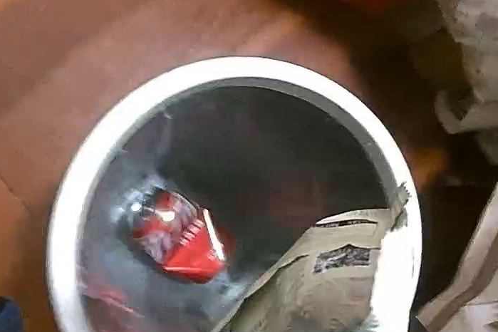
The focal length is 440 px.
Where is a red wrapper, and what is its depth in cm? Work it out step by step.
Pixel: (172, 230)
Endpoints: (155, 261), (202, 208)
Apparent span = sqrt((202 - 155)^2 + (261 - 208)^2) = 71 px
Real span: about 7.1 cm
Depth = focal length * real span / apparent span = 440 * 7.1 / 71 = 44.0 cm
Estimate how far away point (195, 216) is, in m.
0.425
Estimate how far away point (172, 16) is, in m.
0.519
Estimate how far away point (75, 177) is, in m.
0.226
